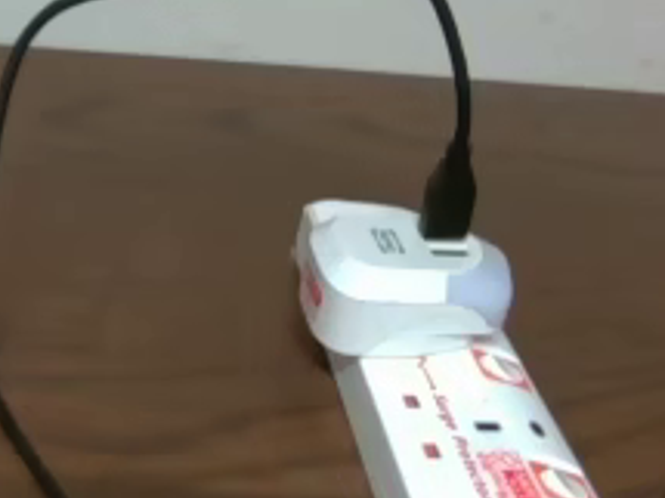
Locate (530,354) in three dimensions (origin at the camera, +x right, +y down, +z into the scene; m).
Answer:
(0.075, 0.041, 0.418)

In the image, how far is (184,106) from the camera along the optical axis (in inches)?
21.67

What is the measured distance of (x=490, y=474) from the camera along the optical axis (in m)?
0.316

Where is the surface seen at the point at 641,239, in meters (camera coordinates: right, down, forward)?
(0.142, -0.005, 0.513)

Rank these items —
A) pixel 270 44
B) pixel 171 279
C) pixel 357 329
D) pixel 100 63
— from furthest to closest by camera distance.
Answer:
pixel 270 44, pixel 100 63, pixel 171 279, pixel 357 329

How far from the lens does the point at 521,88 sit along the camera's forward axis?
25.72 inches

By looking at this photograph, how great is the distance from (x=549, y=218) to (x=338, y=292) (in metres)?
0.193

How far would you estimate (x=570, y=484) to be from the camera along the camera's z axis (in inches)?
12.62

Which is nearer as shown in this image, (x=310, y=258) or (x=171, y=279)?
(x=310, y=258)

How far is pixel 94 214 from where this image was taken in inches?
17.44

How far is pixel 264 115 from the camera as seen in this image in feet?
1.834

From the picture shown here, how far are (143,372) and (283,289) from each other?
8.3 cm

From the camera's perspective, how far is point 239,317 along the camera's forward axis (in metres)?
0.402

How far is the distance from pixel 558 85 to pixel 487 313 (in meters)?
0.359

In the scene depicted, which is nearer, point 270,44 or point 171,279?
point 171,279

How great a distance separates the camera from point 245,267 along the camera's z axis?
43.2cm

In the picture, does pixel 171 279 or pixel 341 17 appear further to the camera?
pixel 341 17

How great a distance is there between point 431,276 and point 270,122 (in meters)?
0.223

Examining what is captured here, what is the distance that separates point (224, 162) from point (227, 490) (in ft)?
0.718

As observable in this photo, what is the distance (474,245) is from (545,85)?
0.343 m

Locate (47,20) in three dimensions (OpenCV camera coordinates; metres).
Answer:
(-0.171, -0.139, 0.584)

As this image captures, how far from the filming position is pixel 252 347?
1.267ft

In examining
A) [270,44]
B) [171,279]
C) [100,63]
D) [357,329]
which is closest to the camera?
[357,329]
